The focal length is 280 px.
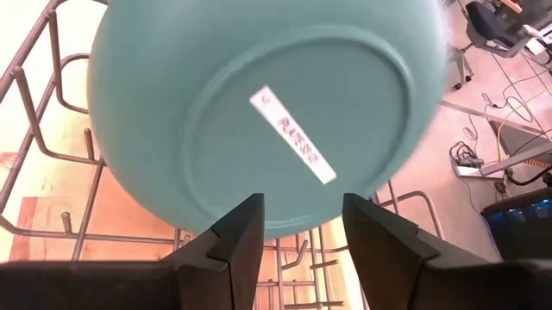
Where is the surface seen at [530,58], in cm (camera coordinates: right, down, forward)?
(360.5, -139.3, 395.6)

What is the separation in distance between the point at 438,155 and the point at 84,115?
233.1 cm

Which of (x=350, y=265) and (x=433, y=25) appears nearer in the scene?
(x=433, y=25)

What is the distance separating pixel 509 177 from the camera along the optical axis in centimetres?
234.1

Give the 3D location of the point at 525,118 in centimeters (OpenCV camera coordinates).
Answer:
(285.6, -43.9, 319.5)

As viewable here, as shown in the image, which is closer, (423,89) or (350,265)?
(423,89)

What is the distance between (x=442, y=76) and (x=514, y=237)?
7.546ft

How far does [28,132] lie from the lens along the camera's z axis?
238 mm

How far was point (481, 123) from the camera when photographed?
274.3 centimetres

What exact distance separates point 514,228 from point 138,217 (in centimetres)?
238.0

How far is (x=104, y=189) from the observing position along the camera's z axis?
24.8 cm

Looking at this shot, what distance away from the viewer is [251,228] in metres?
0.077

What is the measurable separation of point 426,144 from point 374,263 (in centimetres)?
231.9

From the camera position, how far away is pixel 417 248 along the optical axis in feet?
0.209

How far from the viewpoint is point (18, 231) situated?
0.210 m

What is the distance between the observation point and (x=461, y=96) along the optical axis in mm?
2800

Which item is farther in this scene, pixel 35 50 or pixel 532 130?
pixel 532 130
